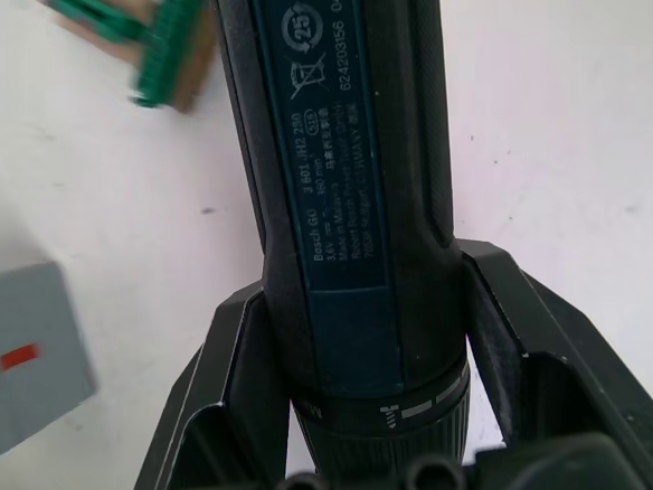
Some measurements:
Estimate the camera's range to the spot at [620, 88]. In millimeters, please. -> roughly 126 millimeters
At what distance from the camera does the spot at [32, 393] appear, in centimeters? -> roughly 19.0 centimeters
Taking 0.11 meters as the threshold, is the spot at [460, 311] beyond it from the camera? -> no
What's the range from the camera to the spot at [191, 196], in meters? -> roughly 0.176 meters
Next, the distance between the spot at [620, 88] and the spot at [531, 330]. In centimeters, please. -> roughly 10.3 centimeters
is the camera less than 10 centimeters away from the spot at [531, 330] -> yes
